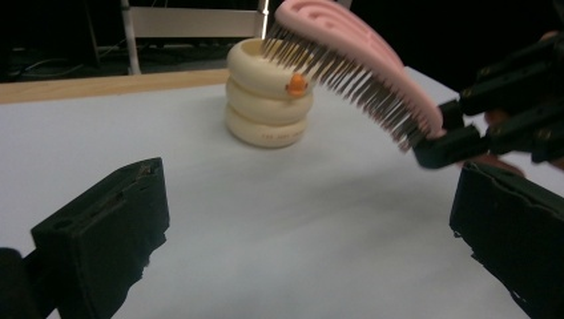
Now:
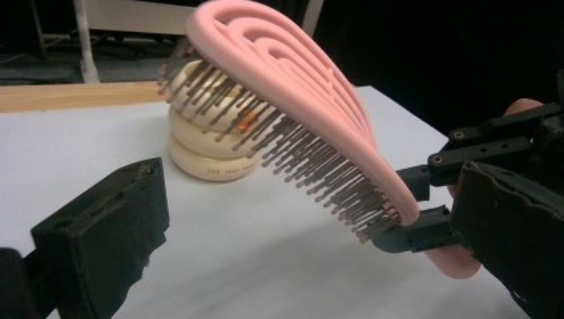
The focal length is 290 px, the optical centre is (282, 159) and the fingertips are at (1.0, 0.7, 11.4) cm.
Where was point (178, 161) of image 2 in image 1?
[235, 130]
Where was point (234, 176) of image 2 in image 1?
[287, 141]
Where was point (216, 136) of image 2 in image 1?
[271, 102]
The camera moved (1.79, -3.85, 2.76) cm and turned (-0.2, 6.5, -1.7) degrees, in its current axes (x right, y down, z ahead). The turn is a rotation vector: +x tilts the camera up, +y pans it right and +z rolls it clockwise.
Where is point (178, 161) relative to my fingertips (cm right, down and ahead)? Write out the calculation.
Same point in image 1: (235, 130)
Lens distortion: small
Without the rotation = (235, 130) rotated by (0.2, -6.5, 1.7) degrees = (201, 126)
Disparity in y = 126 - 161 = -35 px
Pixels from centre = 126 - 159 = -33 px
Depth = (focal length · move down - pixels from centre · move ahead) / disparity = (290 · (-3.85) - (-33) · 2.76) / (-35) = (-1116.5 - (-91.08)) / (-35) = -1025.42 / (-35) = 29.3 cm
Right of the camera = (x - centre x) · depth / focal length = (178 - 282) · 29.3 / 290 = -10.5 cm
Down from the camera = (y - centre y) · depth / focal length = (161 - 159) · 29.3 / 290 = 0.2 cm
Offset = (right, down, depth) - fingertips = (-10.5, 0.2, 29.3) - (1.0, 0.7, 11.4) = (-11.5, -0.5, 17.9) cm
Between the fingers? no
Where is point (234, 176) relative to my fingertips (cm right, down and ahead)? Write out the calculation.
Same point in image 1: (287, 141)
Lens distortion: small
Without the rotation = (287, 141) rotated by (0.2, -6.5, 1.7) degrees = (255, 140)
Disparity in y = 140 - 176 = -36 px
Pixels from centre = 140 - 159 = -19 px
Depth = (focal length · move down - pixels from centre · move ahead) / disparity = (290 · (-3.85) - (-19) · 2.76) / (-36) = (-1116.5 - (-52.44)) / (-36) = -1064.06 / (-36) = 29.6 cm
Right of the camera = (x - centre x) · depth / focal length = (234 - 282) · 29.6 / 290 = -4.9 cm
Down from the camera = (y - centre y) · depth / focal length = (176 - 159) · 29.6 / 290 = 1.7 cm
Offset = (right, down, depth) - fingertips = (-4.9, 1.7, 29.6) - (1.0, 0.7, 11.4) = (-5.9, 1.0, 18.2) cm
Between the fingers? no
